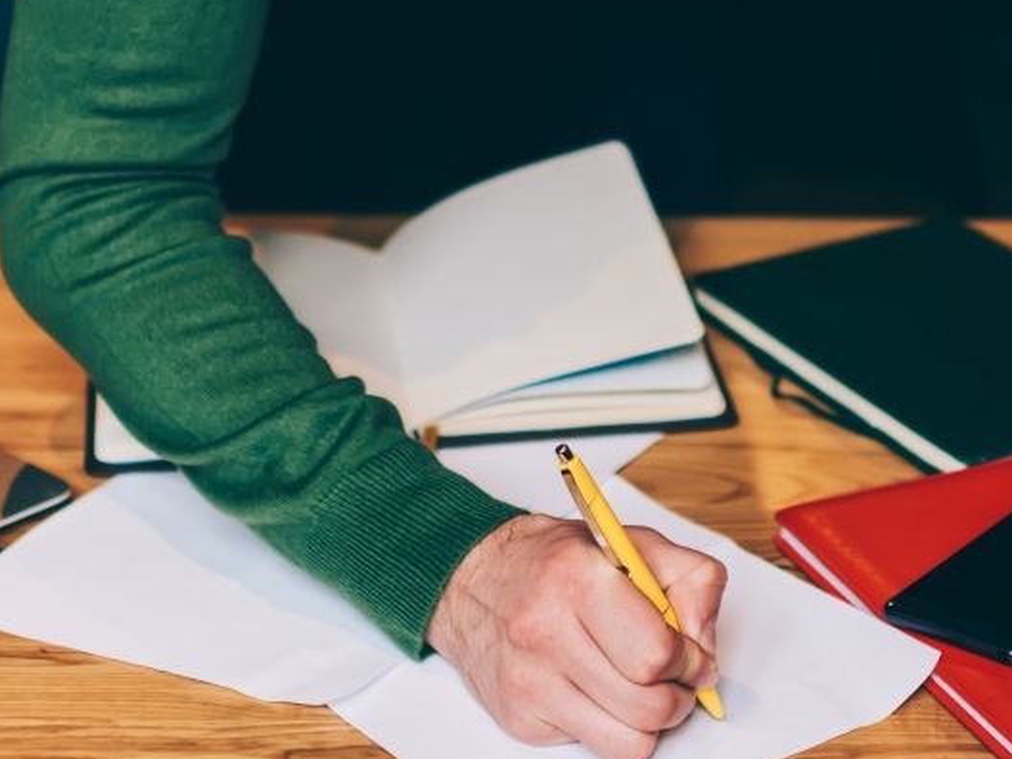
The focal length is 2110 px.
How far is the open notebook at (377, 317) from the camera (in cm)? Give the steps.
Edge pixels: (91, 406), (674, 251)
Real size: about 33.6 cm
Size in pixels = sqrt((674 - 91)^2 + (406 - 251)^2) = 603 px
Depth = focal length * real size / size in pixels = 2110 * 33.6 / 603 = 117.6 cm
